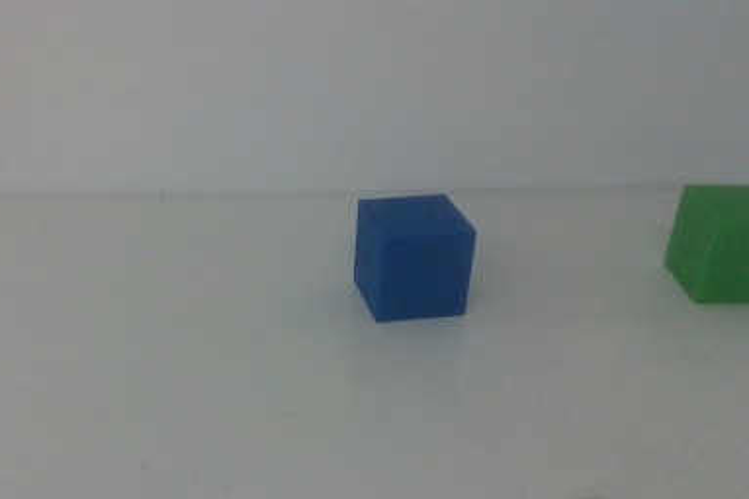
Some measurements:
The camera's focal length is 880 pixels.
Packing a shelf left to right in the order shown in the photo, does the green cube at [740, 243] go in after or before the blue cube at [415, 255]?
After
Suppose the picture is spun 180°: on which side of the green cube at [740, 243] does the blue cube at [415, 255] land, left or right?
Right
